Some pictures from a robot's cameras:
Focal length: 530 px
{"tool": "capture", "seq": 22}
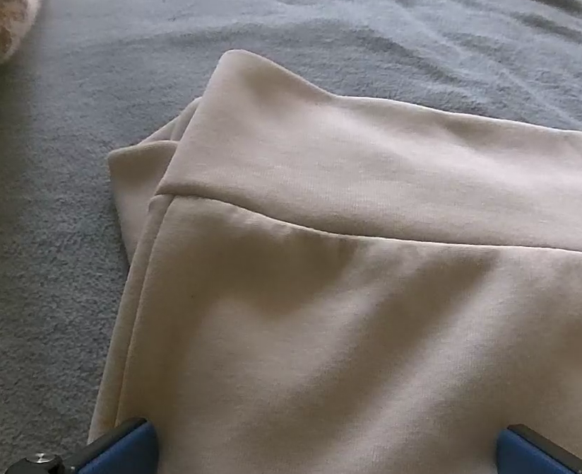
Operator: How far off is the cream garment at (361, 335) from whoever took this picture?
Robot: It's roughly 6.1 in from the lens.
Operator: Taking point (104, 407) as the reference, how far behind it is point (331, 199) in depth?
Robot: I'd say 1.3 in.
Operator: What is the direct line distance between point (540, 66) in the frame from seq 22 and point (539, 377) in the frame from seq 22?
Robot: It comes to 10.2 in.
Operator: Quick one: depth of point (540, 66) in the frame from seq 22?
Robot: The depth is 12.8 in.
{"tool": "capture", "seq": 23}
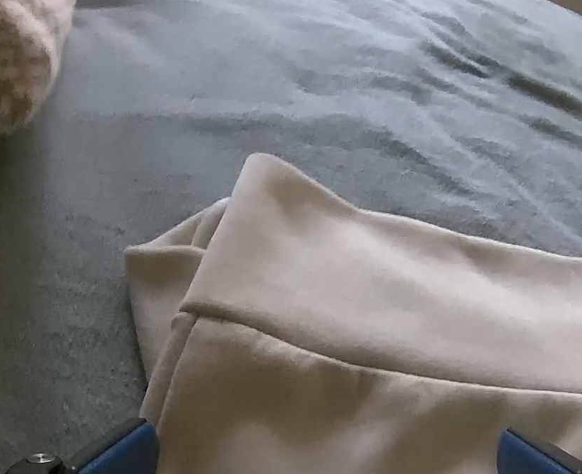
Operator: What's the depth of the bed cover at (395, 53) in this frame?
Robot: Roughly 16.8 in from the viewpoint.
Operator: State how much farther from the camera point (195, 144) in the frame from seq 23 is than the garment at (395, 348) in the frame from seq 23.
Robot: 4.3 in farther.
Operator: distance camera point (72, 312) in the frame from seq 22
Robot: Depth: 6.9 in.
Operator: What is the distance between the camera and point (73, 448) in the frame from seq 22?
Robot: That's 5.6 in.
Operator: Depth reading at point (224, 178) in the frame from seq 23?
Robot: Maybe 10.5 in.
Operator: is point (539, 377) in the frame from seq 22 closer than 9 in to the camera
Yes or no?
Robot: Yes
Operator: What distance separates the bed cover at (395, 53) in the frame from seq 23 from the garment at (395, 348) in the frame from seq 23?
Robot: Somewhere around 12.8 in.
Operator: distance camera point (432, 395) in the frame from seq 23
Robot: Somewhere near 6.5 in.
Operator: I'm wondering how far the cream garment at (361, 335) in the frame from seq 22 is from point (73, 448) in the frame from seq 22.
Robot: Somewhere around 3.8 in.
